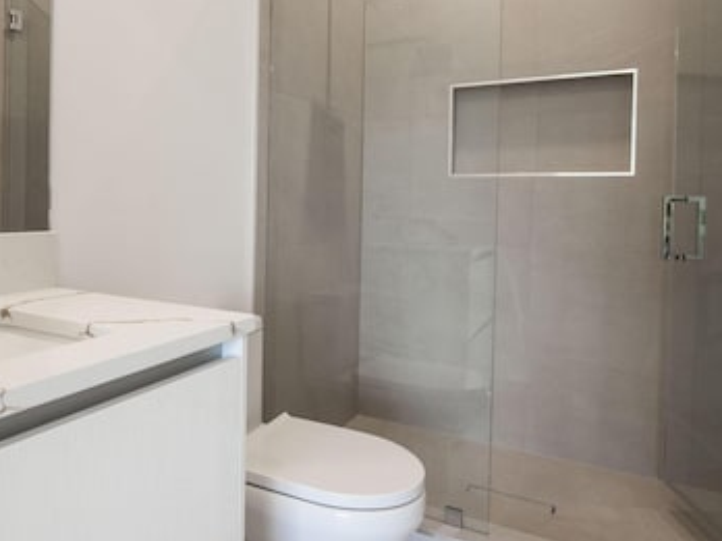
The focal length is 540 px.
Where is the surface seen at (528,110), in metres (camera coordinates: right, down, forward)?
(0.66, -0.68, 2.40)

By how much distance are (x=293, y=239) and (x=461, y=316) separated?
2.19ft

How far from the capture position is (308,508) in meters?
1.29

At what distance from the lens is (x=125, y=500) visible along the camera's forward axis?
690 mm

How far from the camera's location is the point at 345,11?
200 cm

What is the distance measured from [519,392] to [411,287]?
27.7 inches

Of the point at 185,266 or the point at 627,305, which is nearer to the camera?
the point at 185,266

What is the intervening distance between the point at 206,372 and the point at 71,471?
0.88 ft

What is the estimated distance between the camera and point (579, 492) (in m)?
2.27

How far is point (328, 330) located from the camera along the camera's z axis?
2.17m

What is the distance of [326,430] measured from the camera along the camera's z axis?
166 cm

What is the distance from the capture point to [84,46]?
1172 millimetres

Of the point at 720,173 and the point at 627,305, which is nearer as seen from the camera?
the point at 720,173

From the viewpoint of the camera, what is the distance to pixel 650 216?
2.32m

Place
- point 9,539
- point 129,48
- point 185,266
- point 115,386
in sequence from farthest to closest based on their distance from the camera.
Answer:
point 185,266, point 129,48, point 115,386, point 9,539

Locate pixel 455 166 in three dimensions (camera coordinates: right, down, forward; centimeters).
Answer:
(34, -41, 218)

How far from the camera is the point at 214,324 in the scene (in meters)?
0.89

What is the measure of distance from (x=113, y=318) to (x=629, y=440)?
2.15 metres

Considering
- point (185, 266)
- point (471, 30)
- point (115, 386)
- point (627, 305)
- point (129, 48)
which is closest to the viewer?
point (115, 386)

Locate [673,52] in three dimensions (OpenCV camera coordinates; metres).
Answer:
(1.12, -0.82, 2.22)

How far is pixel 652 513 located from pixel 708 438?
0.31m

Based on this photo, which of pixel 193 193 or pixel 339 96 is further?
pixel 339 96

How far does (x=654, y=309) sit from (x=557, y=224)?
45 cm
